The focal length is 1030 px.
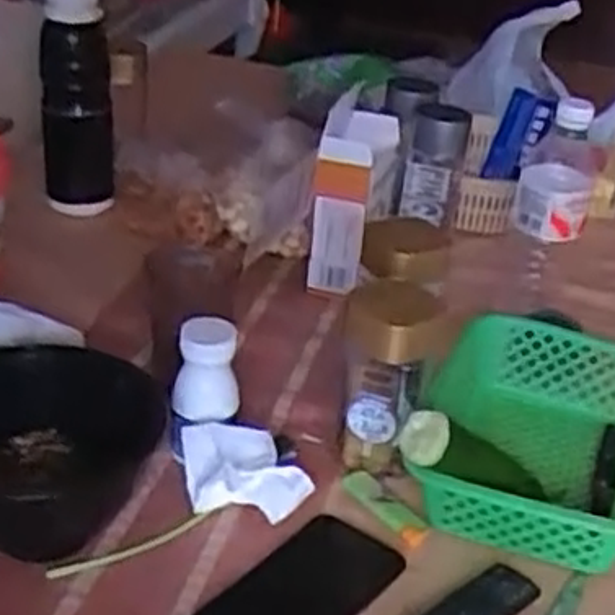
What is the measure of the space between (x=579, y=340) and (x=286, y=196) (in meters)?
0.381

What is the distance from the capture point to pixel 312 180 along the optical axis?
0.949m

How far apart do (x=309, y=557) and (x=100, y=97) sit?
58.1 cm

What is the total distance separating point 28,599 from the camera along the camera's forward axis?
2.124 ft

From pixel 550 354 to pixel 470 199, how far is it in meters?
0.292

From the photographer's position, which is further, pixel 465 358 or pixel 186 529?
pixel 465 358

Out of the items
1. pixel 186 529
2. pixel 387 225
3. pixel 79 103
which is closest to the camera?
pixel 186 529

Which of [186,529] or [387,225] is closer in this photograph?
[186,529]

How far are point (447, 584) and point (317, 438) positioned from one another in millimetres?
172

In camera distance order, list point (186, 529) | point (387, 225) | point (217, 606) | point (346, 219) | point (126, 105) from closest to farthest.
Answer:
point (217, 606)
point (186, 529)
point (387, 225)
point (346, 219)
point (126, 105)

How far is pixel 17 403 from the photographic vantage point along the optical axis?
0.751 m

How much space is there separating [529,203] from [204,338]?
35.2cm

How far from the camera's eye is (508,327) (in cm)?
87.2

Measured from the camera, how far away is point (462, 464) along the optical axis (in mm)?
683

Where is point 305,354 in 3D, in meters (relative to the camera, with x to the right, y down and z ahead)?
(-0.001, 0.043, 0.939)

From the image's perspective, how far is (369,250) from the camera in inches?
33.14

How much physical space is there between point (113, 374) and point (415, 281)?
231mm

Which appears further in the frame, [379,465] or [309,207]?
[309,207]

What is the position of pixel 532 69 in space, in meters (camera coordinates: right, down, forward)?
(0.307, -0.323, 1.403)

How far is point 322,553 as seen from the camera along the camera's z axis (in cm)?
69.9

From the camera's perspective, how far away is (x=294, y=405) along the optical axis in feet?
2.755

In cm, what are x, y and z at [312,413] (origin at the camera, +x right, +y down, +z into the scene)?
(0.4, 8.5, 82.8)

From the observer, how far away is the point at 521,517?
67.7cm
